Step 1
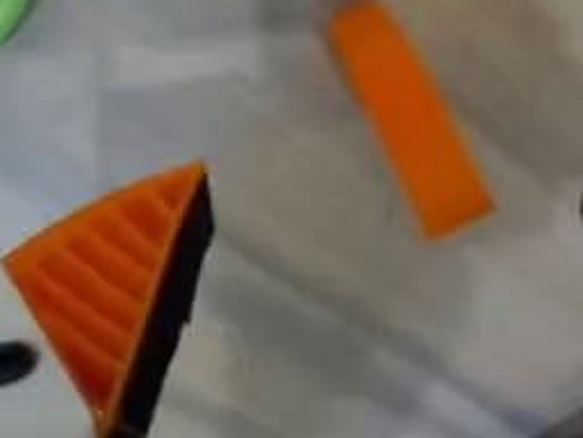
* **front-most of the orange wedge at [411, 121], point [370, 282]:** the orange wedge at [411, 121]
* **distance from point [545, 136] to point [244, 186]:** 0.112 m
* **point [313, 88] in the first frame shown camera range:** 0.285 m
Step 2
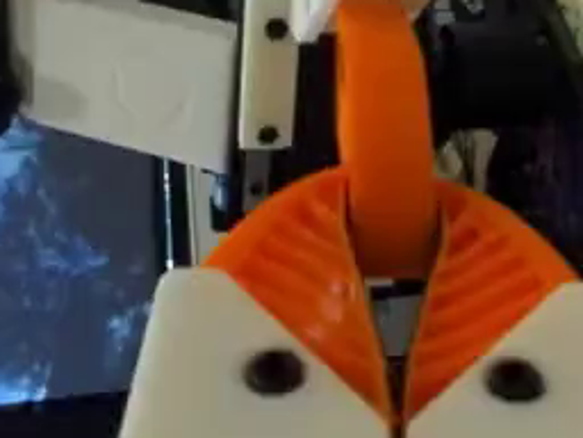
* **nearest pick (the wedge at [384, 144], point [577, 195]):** the wedge at [384, 144]
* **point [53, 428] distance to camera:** 1.773 m
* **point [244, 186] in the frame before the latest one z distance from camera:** 0.299 m
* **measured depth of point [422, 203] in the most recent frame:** 0.177 m
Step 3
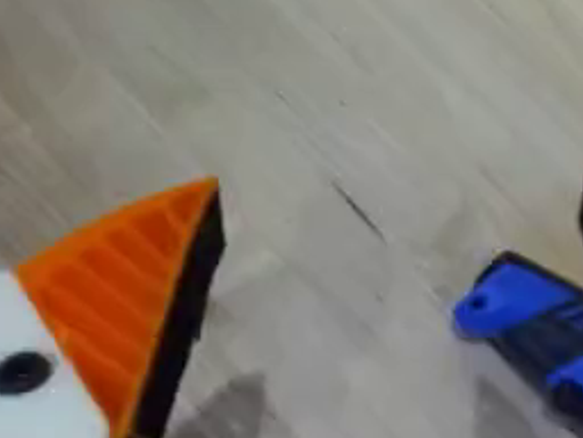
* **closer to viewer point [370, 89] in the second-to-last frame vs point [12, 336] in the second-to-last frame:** point [370, 89] in the second-to-last frame
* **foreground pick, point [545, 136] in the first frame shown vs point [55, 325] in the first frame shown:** point [55, 325] in the first frame shown
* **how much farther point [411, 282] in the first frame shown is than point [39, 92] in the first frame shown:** 0.048 m
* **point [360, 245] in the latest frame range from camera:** 0.396 m
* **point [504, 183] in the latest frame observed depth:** 0.416 m
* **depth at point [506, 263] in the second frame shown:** 0.165 m
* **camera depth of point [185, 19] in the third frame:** 0.435 m
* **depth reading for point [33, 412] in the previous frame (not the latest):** 1.782 m
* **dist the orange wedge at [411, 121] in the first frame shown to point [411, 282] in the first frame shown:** 0.120 m
